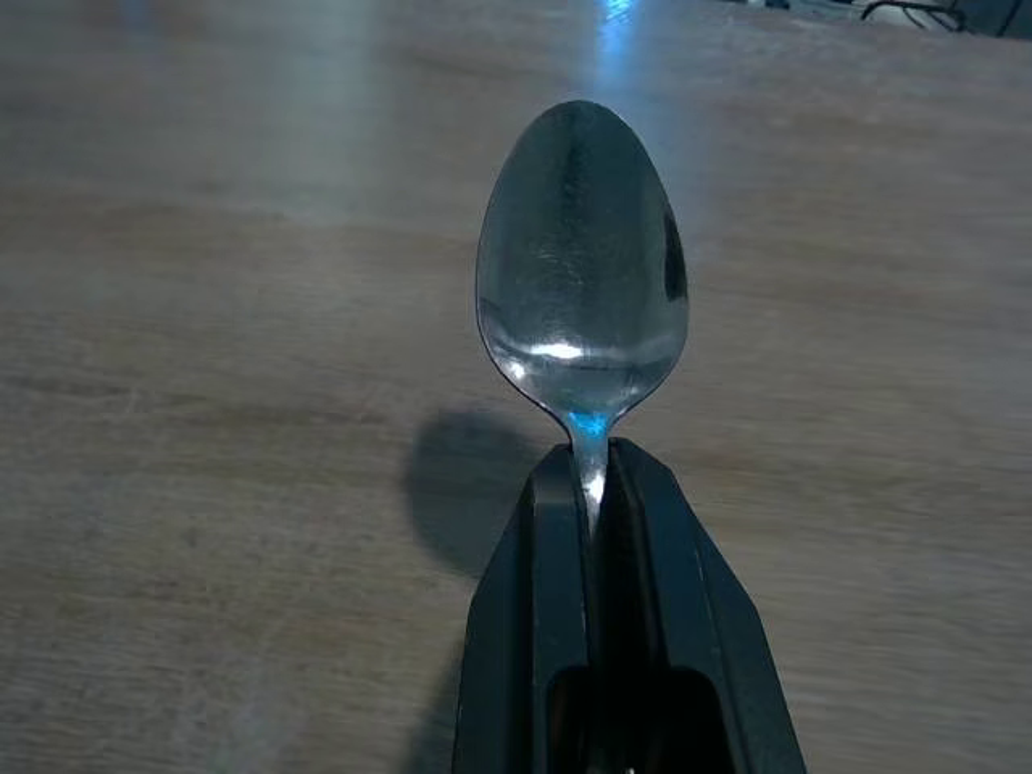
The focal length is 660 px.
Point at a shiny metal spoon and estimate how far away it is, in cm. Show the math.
Pixel: (582, 289)
Edge pixels: (478, 317), (686, 317)
Apparent span = 686 - 478 = 208 px
Physical span ≈ 3.7 cm
Depth = focal length × physical span / apparent span = 660 × 3.7 / 208 = 11.7 cm
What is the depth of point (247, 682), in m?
0.118
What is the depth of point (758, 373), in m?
0.188
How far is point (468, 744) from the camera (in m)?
0.060
